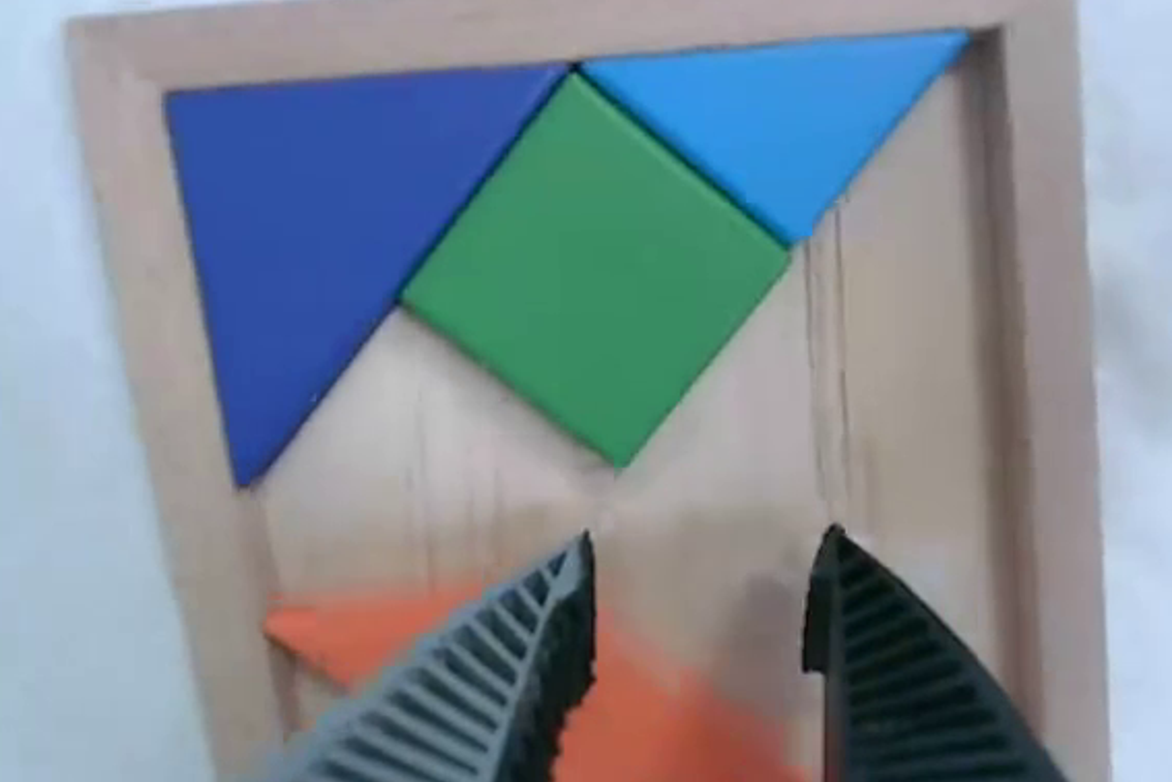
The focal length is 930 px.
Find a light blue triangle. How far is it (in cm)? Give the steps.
Position in the image: (782, 102)
Edge pixels: (773, 46), (792, 240)
Size in pixels = √((792 - 773)² + (240 - 46)²) = 195 px
Actual size ≈ 2.5 cm
Depth = focal length × actual size / size in pixels = 930 × 2.5 / 195 = 11.9 cm
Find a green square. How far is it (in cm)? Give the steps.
Position in the image: (598, 278)
Edge pixels: (484, 184), (711, 361)
Size in pixels = √((711 - 484)² + (361 - 184)²) = 288 px
Actual size ≈ 3.8 cm
Depth = focal length × actual size / size in pixels = 930 × 3.8 / 288 = 12.3 cm
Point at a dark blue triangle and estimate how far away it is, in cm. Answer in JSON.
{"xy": [296, 236], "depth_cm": 12.3}
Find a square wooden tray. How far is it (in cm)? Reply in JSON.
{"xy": [1040, 319], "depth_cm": 13.0}
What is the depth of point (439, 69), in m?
0.120
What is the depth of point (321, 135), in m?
0.121
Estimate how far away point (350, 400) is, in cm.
12.9
